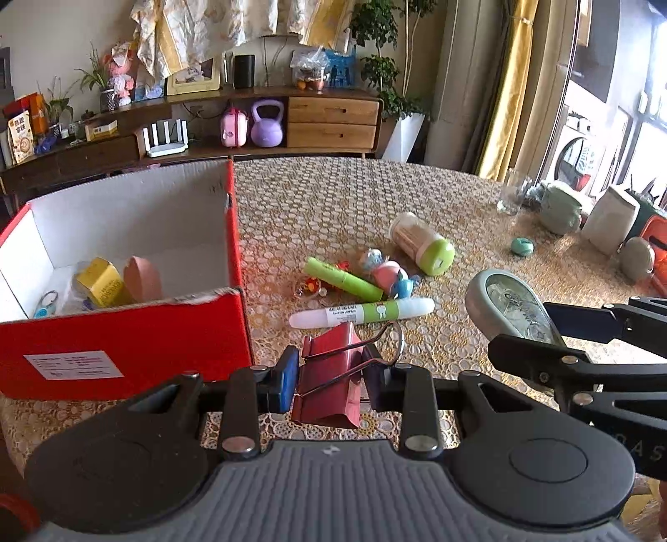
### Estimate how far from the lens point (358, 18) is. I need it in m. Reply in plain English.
The camera sees point (358, 18) at a depth of 1.29 meters.

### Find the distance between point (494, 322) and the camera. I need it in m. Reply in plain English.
Along the camera's viewing axis, point (494, 322) is 0.14 meters out.

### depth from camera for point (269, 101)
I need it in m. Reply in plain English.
In this image, the depth of point (269, 101) is roughly 1.46 meters.

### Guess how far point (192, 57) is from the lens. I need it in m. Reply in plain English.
Point (192, 57) is at a depth of 1.34 meters.

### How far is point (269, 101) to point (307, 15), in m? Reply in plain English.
Point (269, 101) and point (307, 15) are 0.57 meters apart.

